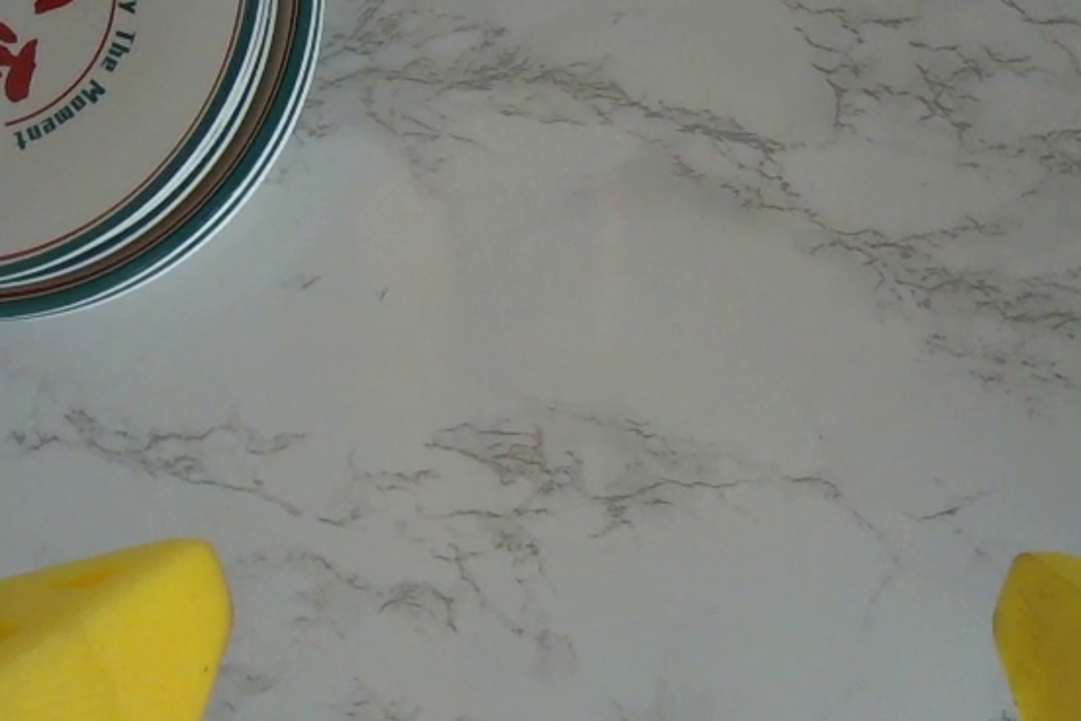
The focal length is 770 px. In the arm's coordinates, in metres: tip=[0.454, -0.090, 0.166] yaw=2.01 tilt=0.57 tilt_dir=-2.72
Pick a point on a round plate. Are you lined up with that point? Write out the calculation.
Round plate: at (114, 4)
Where the gripper would land: (613, 468)
Offset right in the image ≈ -0.149 m
Offset up in the image ≈ 0.137 m
Image right, in the arm's axes = (cos(yaw), sin(yaw)) = (cos(2.01), sin(2.01)) = (-0.425, 0.905)
Image up, in the arm's axes = (-sin(yaw), cos(yaw)) = (-0.905, -0.425)
Move = offset right · image right + offset up · image up = -0.149 · (-0.425, 0.905) + 0.137 · (-0.905, -0.425) = (-0.061, -0.193) m
Target = tip + move = (0.454, -0.090) + (-0.061, -0.193) = (0.393, -0.283) m
Distance to move = √((-0.061)² + (-0.193)²) = 0.202 m
Lined up (within 0.02 m)? 0.202 ≥ 0.02, so no
